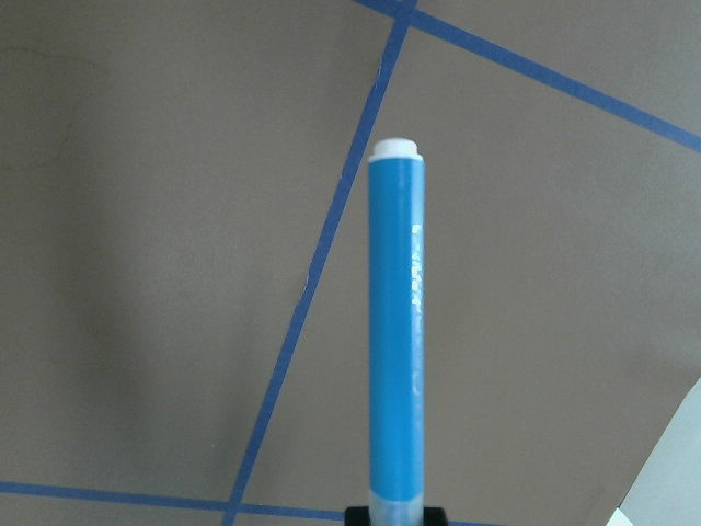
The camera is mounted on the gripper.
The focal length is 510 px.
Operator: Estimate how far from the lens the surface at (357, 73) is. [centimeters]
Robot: 32.7 cm
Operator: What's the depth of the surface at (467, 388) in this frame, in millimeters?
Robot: 446 mm
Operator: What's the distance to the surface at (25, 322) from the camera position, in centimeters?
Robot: 33.9 cm
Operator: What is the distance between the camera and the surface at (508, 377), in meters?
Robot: 0.452 m
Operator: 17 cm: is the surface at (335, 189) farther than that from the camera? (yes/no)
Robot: Yes
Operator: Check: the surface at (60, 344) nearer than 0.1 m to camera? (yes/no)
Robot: No
